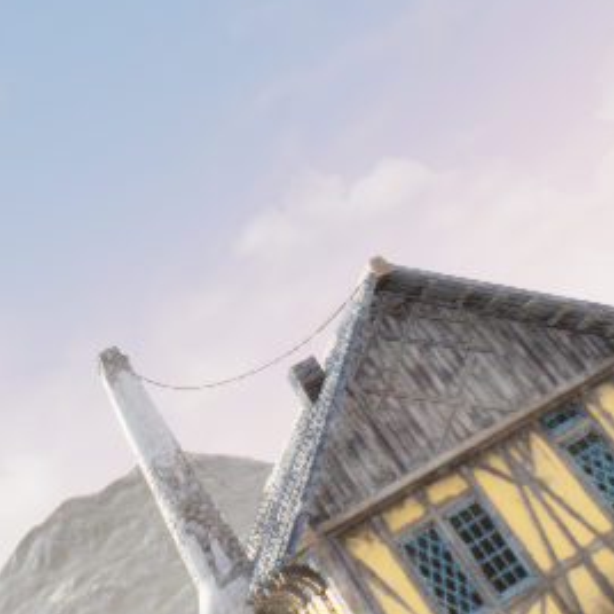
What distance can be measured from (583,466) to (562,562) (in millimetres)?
1515

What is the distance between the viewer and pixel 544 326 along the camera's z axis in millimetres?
12556

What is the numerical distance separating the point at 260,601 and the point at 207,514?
2377 mm

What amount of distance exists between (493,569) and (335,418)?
302 cm

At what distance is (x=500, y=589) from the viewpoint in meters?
10.7

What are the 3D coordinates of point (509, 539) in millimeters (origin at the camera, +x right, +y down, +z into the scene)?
(2703, 3277, 11020)

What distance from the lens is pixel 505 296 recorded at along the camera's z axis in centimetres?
1205

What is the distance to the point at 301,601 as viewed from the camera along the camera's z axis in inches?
469

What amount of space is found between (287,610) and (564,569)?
485 centimetres

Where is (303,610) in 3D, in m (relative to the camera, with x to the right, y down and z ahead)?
(-0.19, 5.09, 12.49)

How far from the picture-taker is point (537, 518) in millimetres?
11214

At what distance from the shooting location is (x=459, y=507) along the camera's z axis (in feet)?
36.4

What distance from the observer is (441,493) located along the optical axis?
1115 cm

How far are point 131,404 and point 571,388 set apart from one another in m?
8.80

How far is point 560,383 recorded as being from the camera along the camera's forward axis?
12.1m

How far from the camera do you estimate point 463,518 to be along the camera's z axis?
11.0 m

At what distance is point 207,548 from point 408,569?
5.49 meters

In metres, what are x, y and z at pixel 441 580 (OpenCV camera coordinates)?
(1.70, 3.75, 10.55)
